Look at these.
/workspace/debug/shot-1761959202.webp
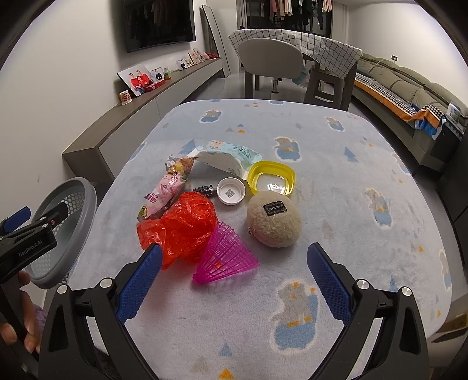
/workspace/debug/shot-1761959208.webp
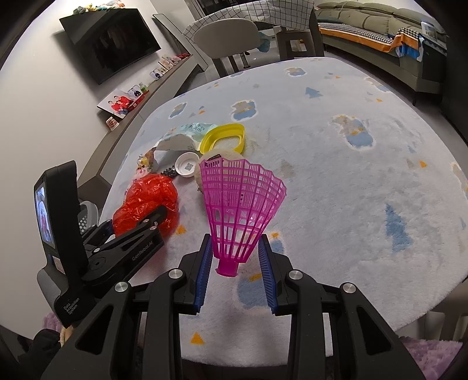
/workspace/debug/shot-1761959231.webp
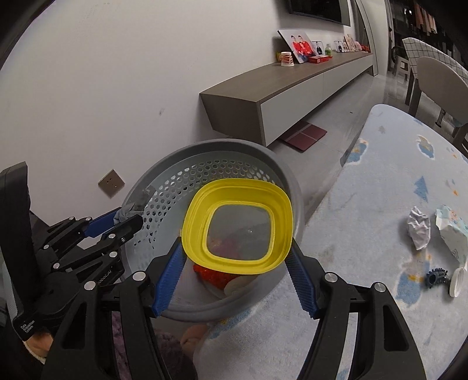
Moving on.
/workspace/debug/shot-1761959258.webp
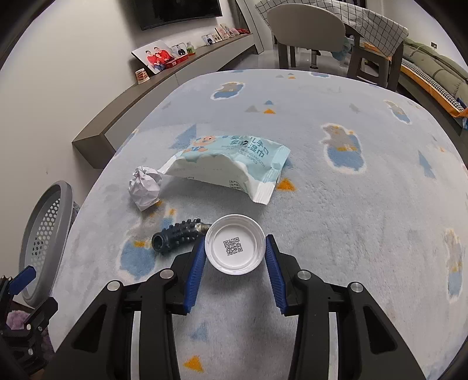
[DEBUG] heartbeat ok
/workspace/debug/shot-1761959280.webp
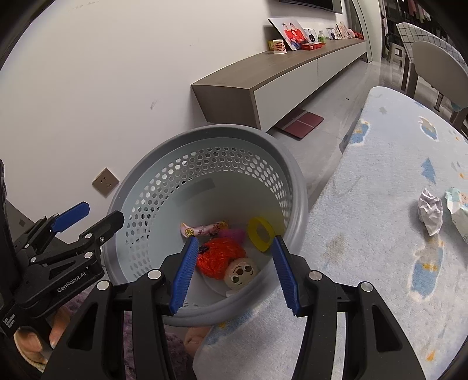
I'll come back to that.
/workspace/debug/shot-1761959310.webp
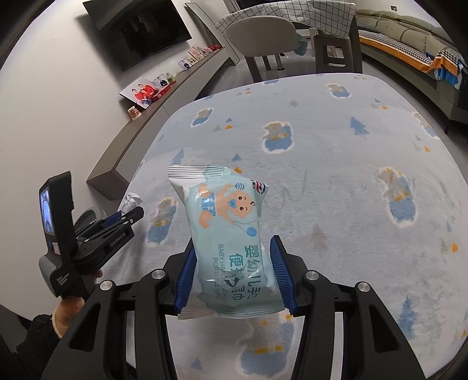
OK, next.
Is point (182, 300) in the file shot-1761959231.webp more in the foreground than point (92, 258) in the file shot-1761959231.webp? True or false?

False.

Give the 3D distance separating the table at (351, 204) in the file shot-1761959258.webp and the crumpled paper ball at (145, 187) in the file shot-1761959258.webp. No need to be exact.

0.20 m.

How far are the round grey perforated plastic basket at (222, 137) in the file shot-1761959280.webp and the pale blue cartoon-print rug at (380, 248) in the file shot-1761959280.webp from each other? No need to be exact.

0.25 m.

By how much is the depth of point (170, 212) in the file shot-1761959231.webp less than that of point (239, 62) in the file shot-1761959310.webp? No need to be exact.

2.14 m.

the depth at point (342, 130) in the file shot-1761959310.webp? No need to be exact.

0.25 m.

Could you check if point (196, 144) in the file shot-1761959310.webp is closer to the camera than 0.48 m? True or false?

True.

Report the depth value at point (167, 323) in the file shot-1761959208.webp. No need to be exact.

0.05 m.

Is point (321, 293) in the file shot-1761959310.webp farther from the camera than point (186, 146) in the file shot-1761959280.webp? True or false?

False.

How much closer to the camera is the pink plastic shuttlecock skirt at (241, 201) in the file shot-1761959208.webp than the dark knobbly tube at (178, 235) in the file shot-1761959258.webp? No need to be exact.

0.04 m.

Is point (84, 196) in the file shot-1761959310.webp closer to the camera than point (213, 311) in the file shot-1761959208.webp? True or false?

False.

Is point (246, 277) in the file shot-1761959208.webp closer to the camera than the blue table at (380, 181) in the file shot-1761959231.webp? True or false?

True.

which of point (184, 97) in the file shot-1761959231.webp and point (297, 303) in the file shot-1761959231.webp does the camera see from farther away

Point (184, 97) in the file shot-1761959231.webp.

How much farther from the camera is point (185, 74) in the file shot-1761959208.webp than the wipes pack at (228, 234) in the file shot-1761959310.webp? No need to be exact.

1.66 m.

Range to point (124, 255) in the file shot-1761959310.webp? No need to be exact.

0.26 m.

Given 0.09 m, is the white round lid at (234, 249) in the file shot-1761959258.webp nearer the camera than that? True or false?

False.

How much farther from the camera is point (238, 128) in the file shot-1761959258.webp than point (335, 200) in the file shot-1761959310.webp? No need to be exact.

0.03 m.

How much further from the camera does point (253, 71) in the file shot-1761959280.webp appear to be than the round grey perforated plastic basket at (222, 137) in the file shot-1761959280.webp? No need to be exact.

0.30 m.

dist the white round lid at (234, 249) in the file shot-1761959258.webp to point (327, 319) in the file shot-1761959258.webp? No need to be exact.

0.08 m.

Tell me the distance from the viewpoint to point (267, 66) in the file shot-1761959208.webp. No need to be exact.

0.46 m.

